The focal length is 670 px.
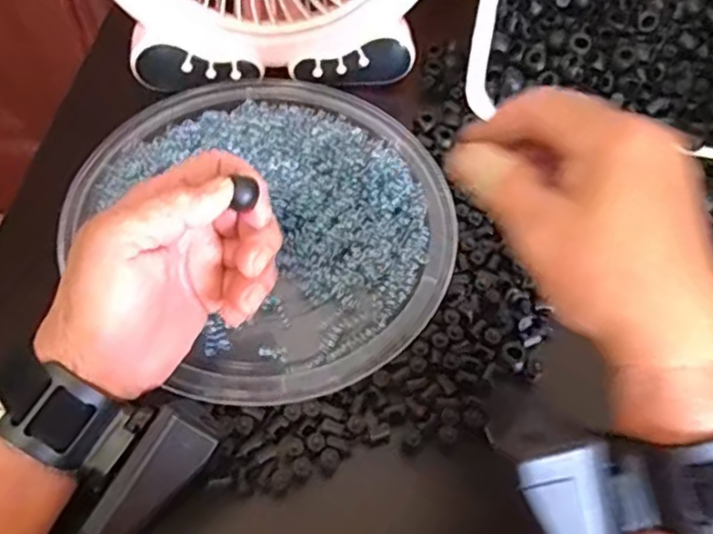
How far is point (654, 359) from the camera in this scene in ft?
0.779

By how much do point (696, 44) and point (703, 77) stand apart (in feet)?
0.078

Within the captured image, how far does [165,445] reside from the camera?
300 millimetres

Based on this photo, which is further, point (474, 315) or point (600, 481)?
point (474, 315)

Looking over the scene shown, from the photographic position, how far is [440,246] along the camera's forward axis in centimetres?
41.8

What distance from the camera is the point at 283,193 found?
42.0cm

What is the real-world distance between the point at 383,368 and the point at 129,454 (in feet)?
0.469

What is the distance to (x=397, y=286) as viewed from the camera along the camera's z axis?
1.334 feet

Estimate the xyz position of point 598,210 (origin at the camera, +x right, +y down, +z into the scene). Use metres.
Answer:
(0.088, -0.021, 0.245)

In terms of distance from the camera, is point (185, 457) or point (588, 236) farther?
point (185, 457)

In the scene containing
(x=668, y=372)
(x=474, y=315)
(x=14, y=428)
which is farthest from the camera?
(x=474, y=315)

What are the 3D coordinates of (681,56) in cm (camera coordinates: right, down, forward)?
(23.1, -14.9, 47.8)

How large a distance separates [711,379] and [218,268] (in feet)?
0.726

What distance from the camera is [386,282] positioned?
0.409m

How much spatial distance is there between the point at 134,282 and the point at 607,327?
0.190 meters

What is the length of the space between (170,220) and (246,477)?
14.4cm

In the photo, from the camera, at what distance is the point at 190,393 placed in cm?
35.8

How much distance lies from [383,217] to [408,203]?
0.020 m

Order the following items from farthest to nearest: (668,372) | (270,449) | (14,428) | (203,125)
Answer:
(203,125) > (270,449) > (14,428) > (668,372)

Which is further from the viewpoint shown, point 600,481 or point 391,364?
point 391,364

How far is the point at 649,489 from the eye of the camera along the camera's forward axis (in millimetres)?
246

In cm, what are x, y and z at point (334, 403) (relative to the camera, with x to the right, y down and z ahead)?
(-1.2, 7.5, 36.7)

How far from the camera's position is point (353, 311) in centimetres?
40.2
